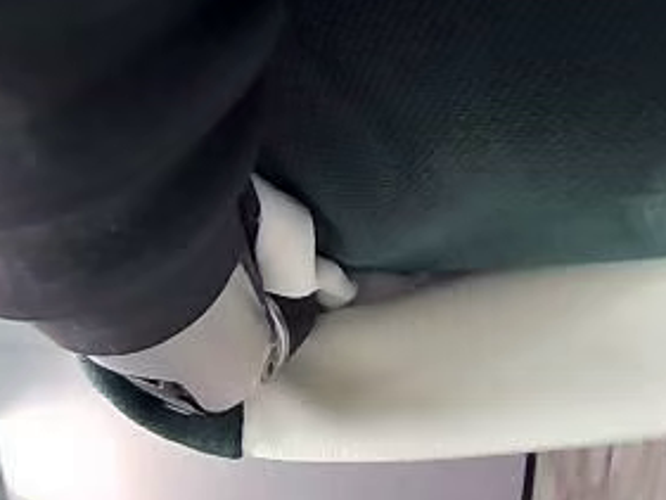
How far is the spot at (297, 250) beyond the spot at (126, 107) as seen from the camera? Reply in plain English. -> 3.3 centimeters.
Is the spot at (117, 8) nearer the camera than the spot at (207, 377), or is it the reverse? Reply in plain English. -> The spot at (117, 8), I think.
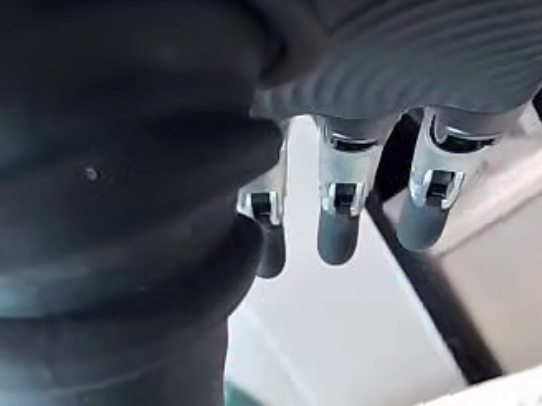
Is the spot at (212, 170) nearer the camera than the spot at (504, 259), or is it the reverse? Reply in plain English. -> The spot at (212, 170), I think.
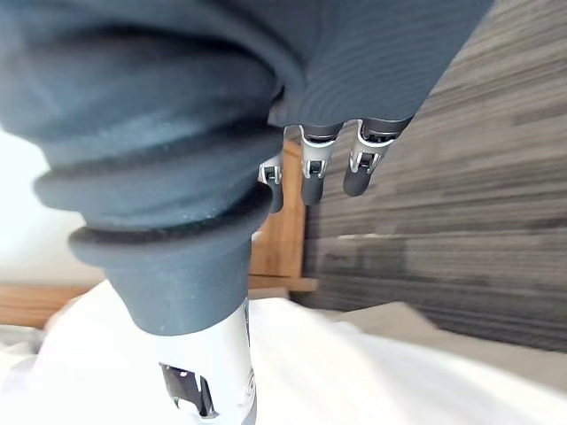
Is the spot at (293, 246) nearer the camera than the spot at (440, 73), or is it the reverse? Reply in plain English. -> The spot at (440, 73), I think.
